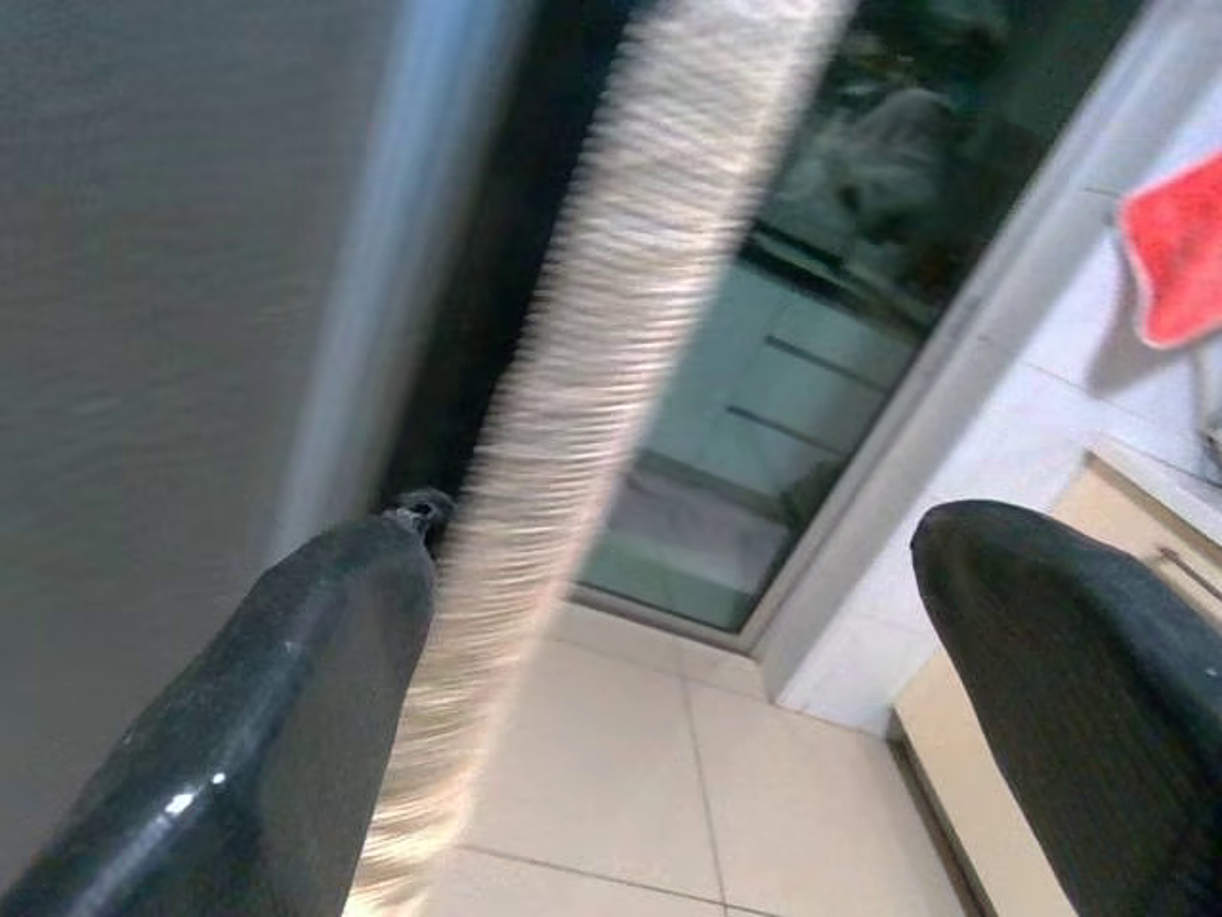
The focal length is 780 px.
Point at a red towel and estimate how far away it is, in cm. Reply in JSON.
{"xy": [1173, 218], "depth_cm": 96.5}
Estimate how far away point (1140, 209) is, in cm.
97.6
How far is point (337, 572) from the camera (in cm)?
7.6
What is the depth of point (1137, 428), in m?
1.103
